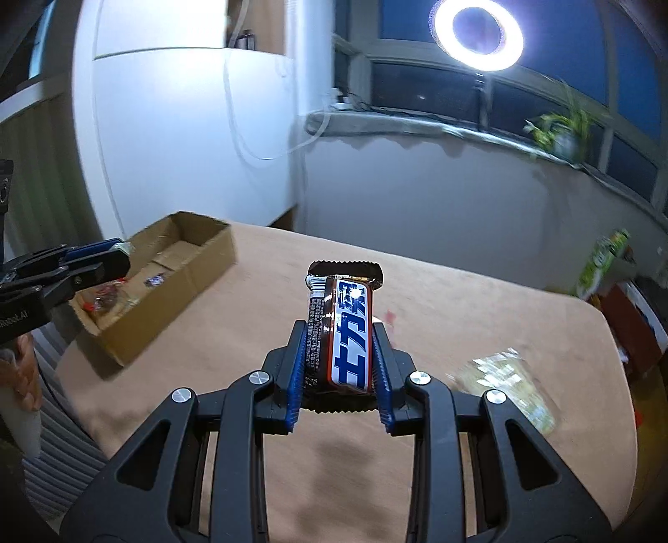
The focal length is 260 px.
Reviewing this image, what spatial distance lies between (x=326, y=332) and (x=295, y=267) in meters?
0.284

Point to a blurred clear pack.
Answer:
(514, 384)

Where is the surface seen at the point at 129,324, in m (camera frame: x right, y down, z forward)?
(-0.230, 0.068, 0.215)

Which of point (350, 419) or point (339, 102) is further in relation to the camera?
point (339, 102)

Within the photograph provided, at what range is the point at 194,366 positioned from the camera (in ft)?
0.759

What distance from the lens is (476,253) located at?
2.478 feet

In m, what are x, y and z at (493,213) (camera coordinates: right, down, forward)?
(0.482, -0.154, 0.669)

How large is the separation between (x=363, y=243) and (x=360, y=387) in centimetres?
82.6

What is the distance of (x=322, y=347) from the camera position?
9.9 centimetres

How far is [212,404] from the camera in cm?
6.7

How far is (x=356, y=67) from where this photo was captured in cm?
113.7

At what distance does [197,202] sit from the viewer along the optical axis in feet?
1.597

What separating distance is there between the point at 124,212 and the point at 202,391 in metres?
0.325

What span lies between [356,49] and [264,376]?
156.8 cm

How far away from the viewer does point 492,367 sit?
199mm

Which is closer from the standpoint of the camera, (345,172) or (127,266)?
(127,266)

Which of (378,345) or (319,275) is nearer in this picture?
(378,345)

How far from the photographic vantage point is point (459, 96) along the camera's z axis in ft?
3.559
